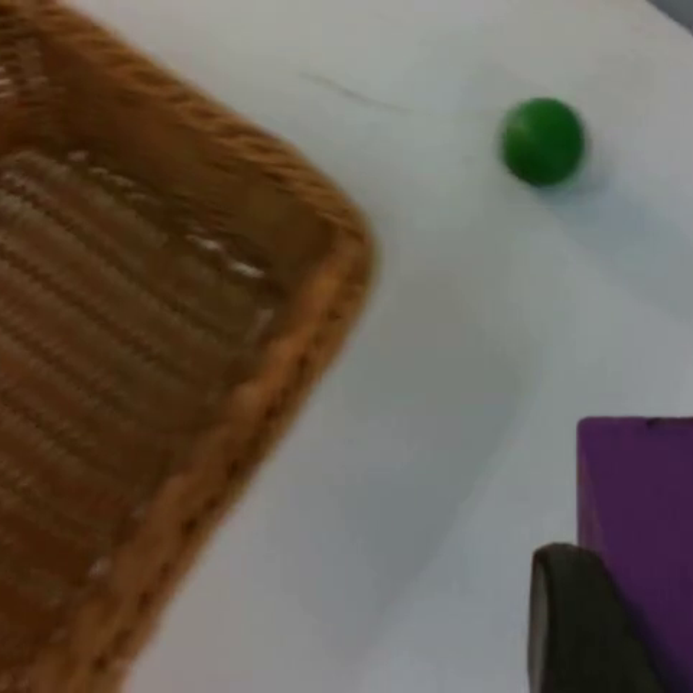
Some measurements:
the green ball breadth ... 41 mm.
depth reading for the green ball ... 443 mm.
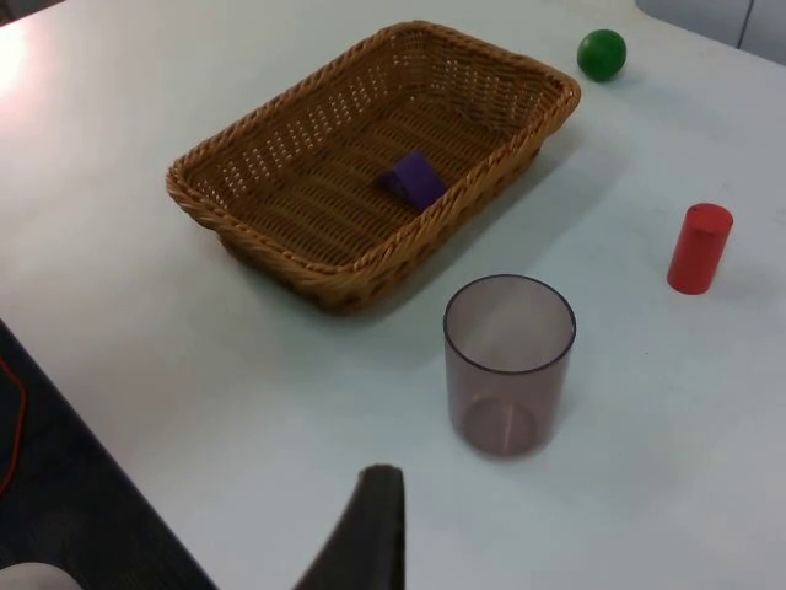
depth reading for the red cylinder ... 489 mm.
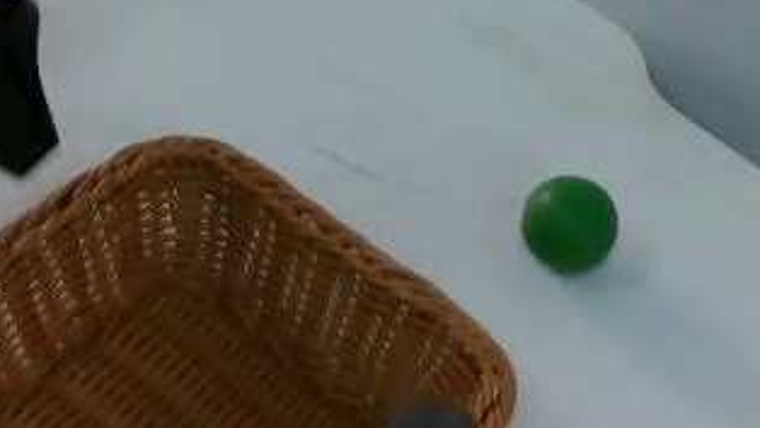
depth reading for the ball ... 668 mm.
